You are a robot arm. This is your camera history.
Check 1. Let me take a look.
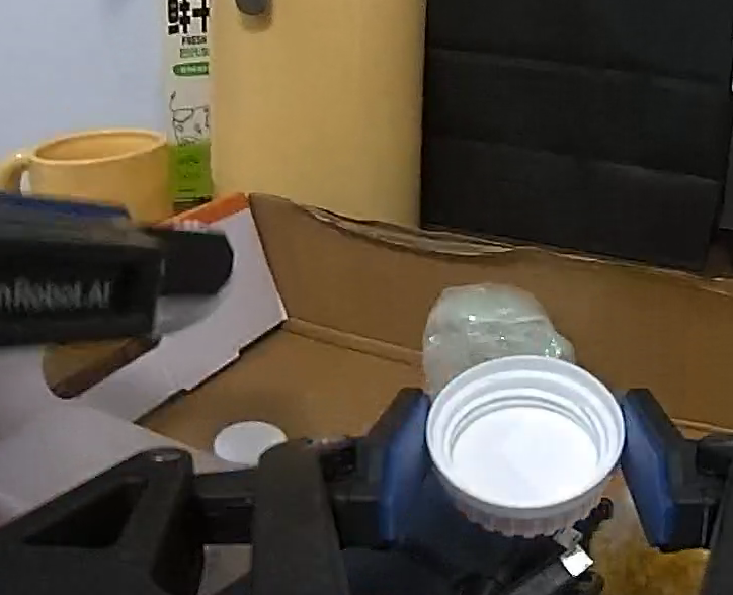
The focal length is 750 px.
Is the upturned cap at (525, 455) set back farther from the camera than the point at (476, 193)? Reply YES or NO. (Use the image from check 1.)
NO

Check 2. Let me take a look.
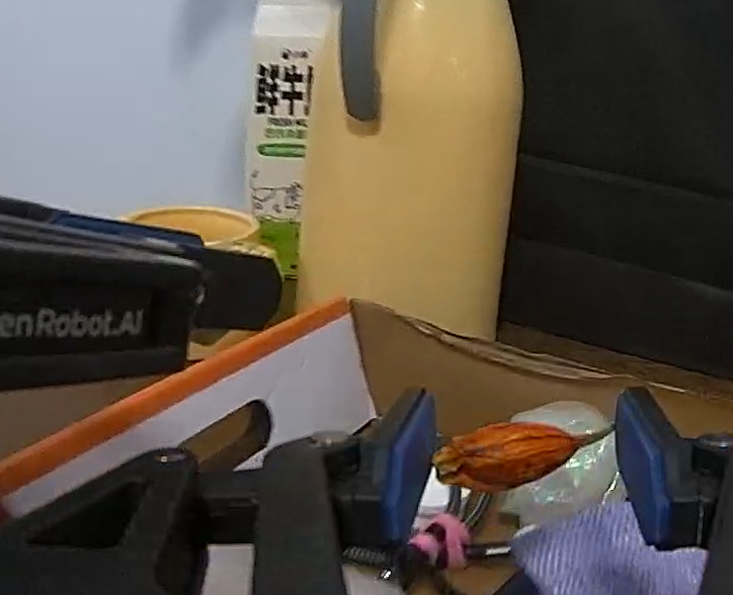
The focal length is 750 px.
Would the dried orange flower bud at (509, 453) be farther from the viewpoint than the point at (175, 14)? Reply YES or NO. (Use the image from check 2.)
NO

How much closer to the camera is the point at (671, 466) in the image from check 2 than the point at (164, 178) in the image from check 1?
0.372 meters

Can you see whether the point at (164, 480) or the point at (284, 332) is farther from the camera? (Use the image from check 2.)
the point at (284, 332)

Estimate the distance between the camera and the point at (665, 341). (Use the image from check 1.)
approx. 0.292 meters

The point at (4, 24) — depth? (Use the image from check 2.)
approx. 1.071 meters

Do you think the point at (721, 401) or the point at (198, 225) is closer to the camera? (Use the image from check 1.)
the point at (721, 401)

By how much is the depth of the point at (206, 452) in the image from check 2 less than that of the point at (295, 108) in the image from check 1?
0.116 meters

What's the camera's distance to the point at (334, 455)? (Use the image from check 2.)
approx. 0.100 meters

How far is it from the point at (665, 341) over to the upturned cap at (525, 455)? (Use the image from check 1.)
approx. 0.184 meters

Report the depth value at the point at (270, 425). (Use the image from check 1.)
approx. 0.300 meters

